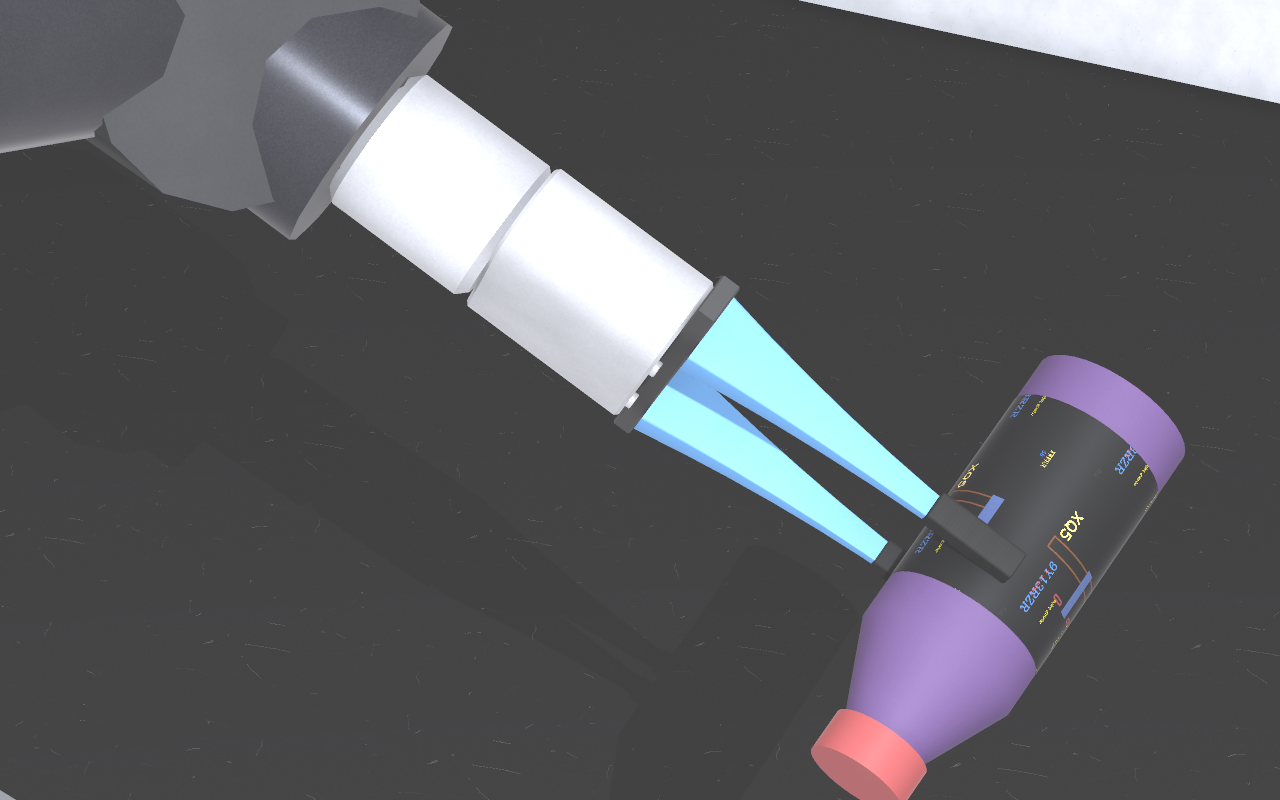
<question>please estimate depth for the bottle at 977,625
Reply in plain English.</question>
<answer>1.10 meters from the camera.</answer>
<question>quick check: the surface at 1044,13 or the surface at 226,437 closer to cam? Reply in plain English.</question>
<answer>The surface at 226,437 is nearer the lens.</answer>
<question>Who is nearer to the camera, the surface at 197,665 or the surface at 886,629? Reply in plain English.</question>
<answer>The surface at 886,629 is nearer the lens.</answer>
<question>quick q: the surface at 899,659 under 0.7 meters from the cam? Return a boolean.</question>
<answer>false</answer>
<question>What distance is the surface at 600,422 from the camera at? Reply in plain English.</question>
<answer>I'd estimate 3.40 meters.</answer>
